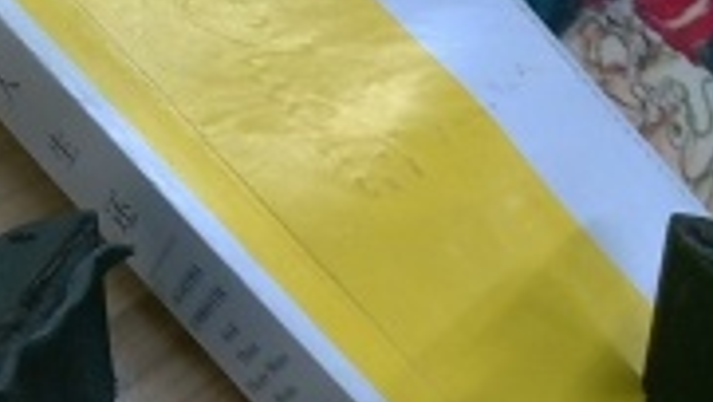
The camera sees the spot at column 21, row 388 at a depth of 6 centimetres.
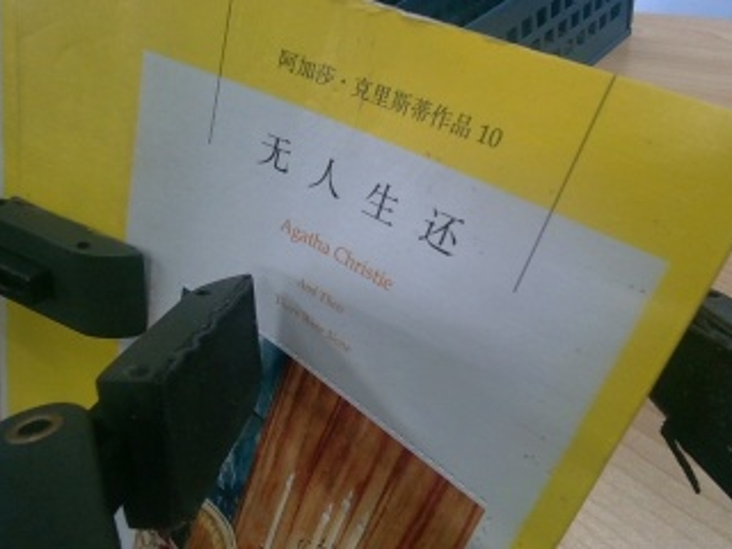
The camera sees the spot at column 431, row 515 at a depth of 8 centimetres.
